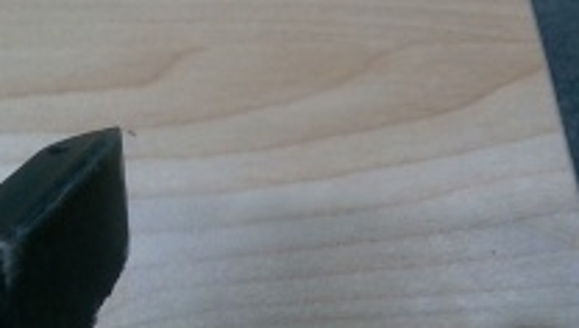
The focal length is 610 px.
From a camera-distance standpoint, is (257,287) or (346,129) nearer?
(257,287)

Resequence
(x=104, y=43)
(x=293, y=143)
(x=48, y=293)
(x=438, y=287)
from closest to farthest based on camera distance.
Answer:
(x=48, y=293) < (x=438, y=287) < (x=293, y=143) < (x=104, y=43)

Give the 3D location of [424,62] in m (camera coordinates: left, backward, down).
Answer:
(-0.035, -0.154, -0.026)

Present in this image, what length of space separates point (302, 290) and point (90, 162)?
5.5 cm

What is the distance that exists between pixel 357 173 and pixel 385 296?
2.9 centimetres

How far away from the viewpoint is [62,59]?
0.543 feet

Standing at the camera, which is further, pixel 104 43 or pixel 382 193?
pixel 104 43

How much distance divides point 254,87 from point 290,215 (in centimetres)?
3.9

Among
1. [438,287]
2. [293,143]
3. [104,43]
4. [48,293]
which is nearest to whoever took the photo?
[48,293]

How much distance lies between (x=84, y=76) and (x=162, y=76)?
0.021 metres

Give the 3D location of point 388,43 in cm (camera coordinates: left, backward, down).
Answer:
(-2.6, -15.9, -3.2)

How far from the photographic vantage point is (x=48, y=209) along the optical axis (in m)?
0.073

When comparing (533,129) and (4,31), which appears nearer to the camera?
(533,129)

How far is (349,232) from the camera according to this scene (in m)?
0.129

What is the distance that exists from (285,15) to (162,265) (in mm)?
79

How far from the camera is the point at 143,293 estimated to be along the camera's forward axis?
125 mm

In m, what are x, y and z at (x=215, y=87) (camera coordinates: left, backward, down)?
(0.019, -0.155, -0.020)

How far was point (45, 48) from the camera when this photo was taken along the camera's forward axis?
0.554 feet

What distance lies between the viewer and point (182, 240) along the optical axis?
0.430 ft

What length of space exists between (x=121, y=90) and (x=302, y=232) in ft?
0.209

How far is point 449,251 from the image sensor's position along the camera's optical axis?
124 mm

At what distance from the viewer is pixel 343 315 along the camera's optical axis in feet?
0.389

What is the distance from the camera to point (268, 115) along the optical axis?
0.148 metres
